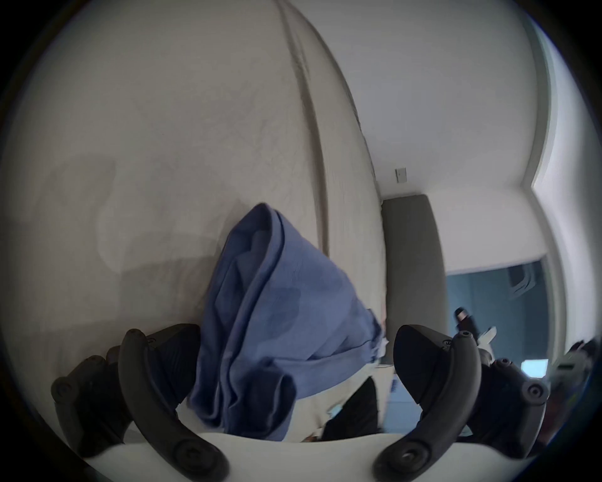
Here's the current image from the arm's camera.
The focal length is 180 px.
Judging by eye, pixel (x=358, y=198) is 0.52 meters from the camera.
The real-world distance between pixel (x=450, y=275) and pixel (x=452, y=205) is approximately 0.70 meters.
From where the picture was taken, pixel (x=424, y=250) is about 1.24 meters away.
Pixel (x=358, y=198) and pixel (x=406, y=290) are 1.02 meters apart.
